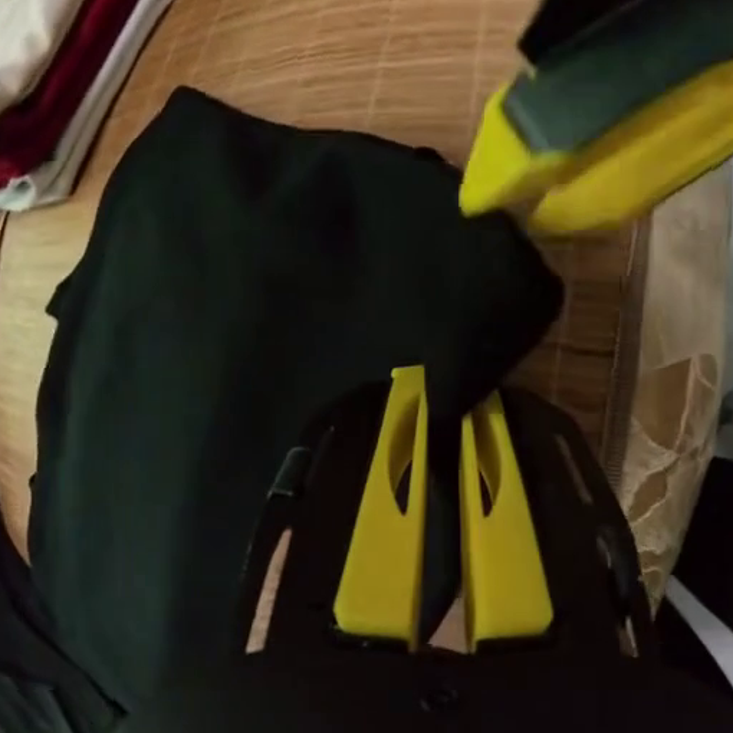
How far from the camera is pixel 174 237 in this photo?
22.4 cm

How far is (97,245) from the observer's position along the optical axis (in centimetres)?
27.0

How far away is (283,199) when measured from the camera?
0.188 metres

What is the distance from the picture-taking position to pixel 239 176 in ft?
0.686

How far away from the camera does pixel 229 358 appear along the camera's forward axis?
19.8 cm

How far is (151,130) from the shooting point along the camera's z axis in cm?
25.6
